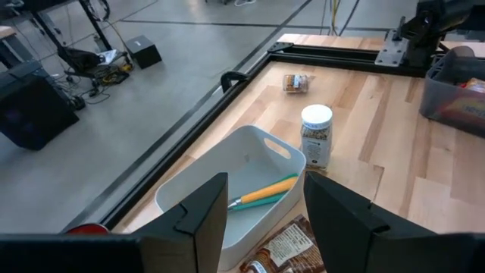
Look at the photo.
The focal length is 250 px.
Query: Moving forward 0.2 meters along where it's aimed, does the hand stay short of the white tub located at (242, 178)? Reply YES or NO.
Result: YES
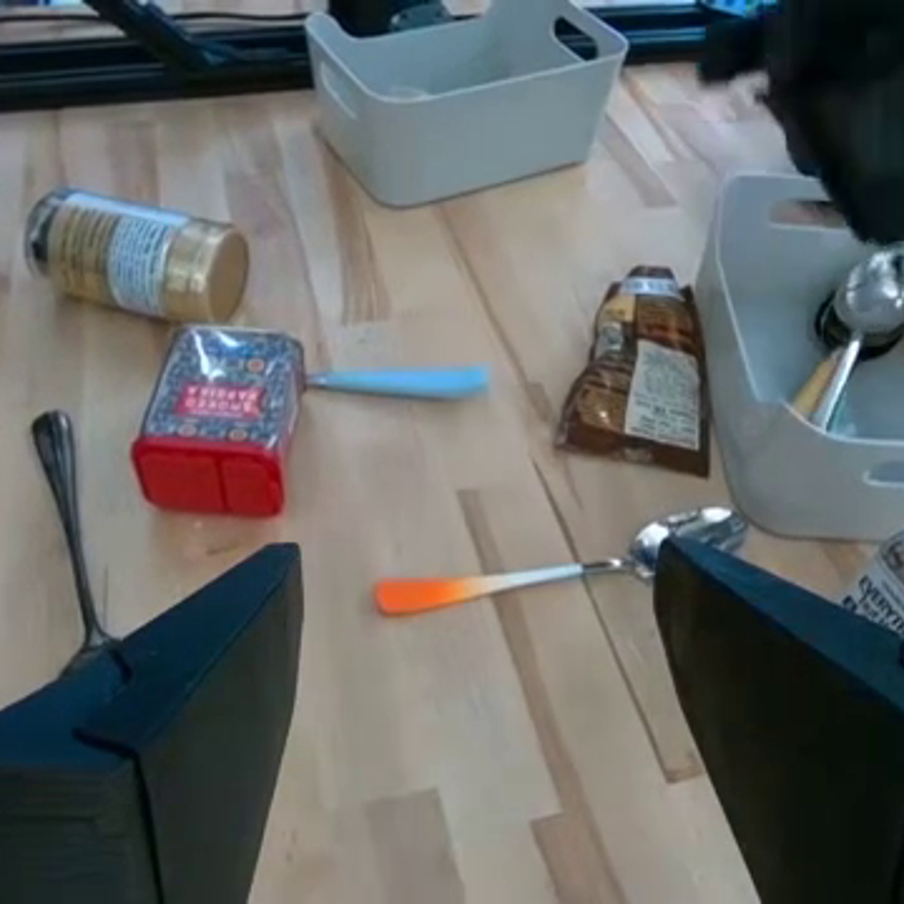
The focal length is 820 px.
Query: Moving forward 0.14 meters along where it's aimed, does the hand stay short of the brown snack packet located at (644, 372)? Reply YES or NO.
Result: YES
